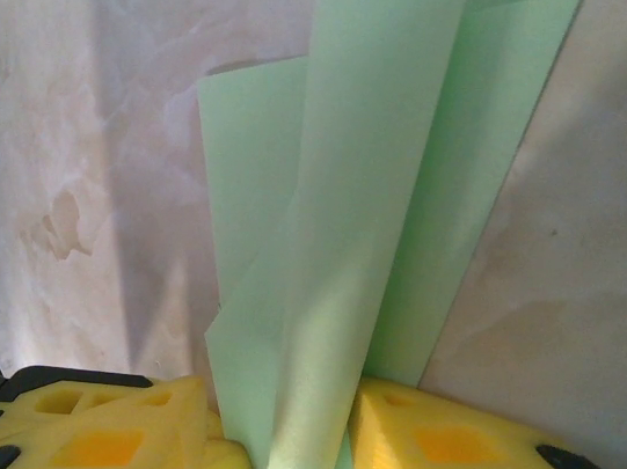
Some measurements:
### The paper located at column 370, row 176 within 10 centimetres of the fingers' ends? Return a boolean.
True

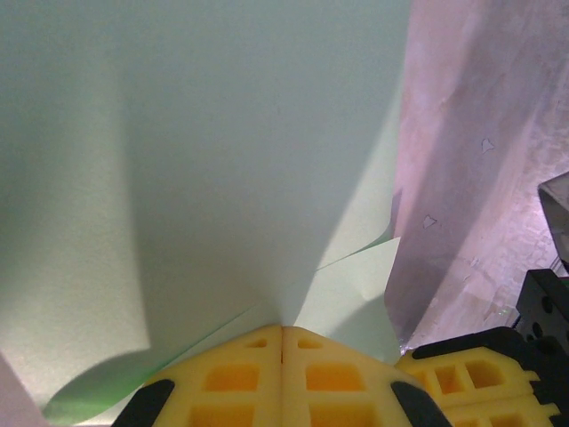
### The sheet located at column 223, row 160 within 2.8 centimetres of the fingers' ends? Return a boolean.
False

